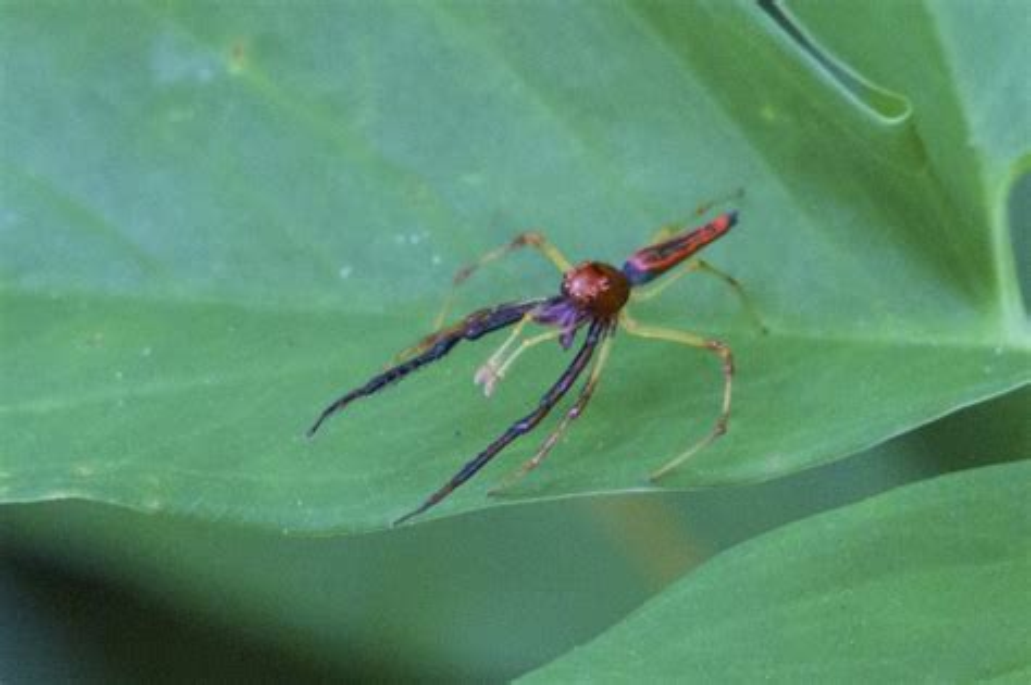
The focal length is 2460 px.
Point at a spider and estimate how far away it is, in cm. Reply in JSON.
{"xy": [564, 325], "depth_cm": 12.8}
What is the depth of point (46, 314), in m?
0.13
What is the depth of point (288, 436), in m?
0.12
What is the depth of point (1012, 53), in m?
0.12
